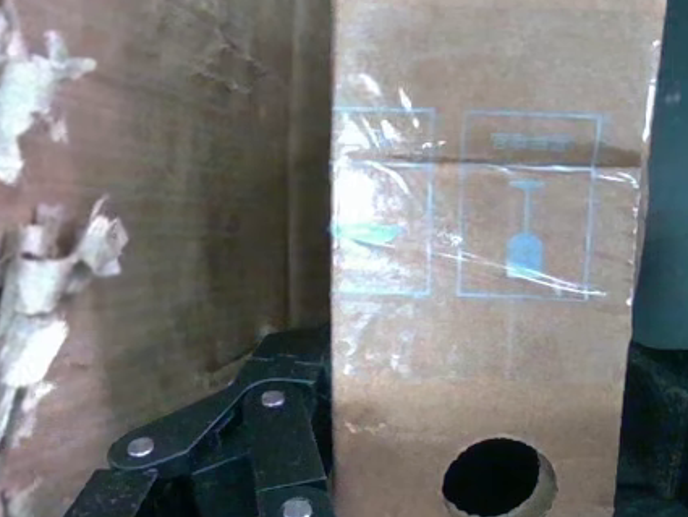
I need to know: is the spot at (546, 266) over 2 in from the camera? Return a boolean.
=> True
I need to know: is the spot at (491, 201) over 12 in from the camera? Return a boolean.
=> False
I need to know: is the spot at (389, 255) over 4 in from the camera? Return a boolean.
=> True
